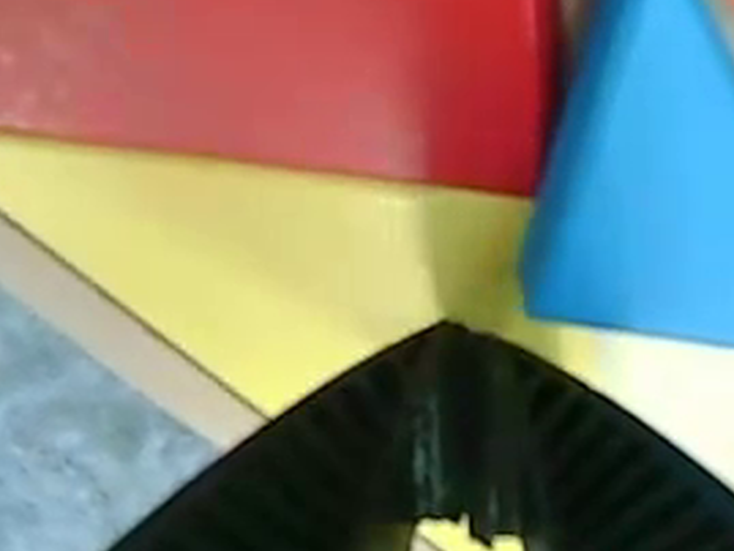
I want to know how far the yellow triangle @ (268, 293) is from the camera. I need it in centimetres. Use a full sentence.
The z-distance from the camera to the yellow triangle @ (268, 293) is 12.8 centimeters.

How much distance separates the camera from the small light blue triangle @ (678, 173) (centimetres)? Use a full sentence.
The distance between the lens and the small light blue triangle @ (678, 173) is 10.0 centimeters.

I need the actual distance from the small light blue triangle @ (678, 173) to the spot at pixel (88, 364), not the on-screen one. I need it in centimetres. Use a full sentence.
The direct distance between the small light blue triangle @ (678, 173) and the spot at pixel (88, 364) works out to 8.9 centimeters.

Looking at this photo, would you say the spot at pixel (710, 66) is nearer to the camera than the spot at pixel (334, 165)?
yes

